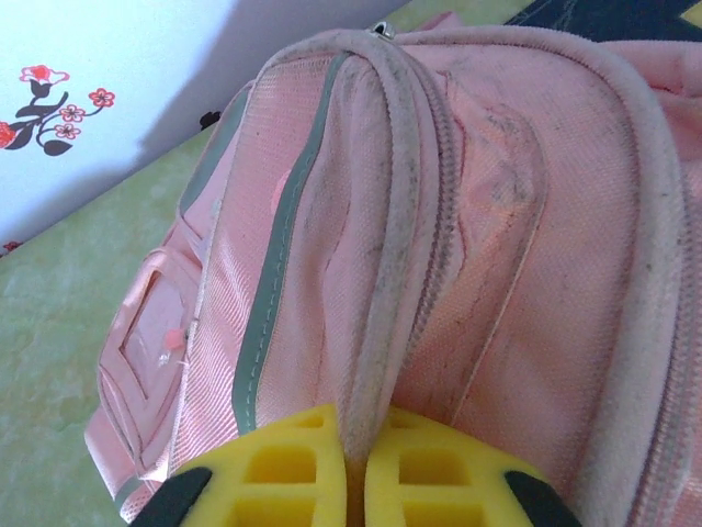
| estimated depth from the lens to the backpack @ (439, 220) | 8 cm |
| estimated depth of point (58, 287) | 45 cm |
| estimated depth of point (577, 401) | 8 cm |
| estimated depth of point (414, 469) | 7 cm |
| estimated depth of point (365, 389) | 7 cm |
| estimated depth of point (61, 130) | 40 cm |
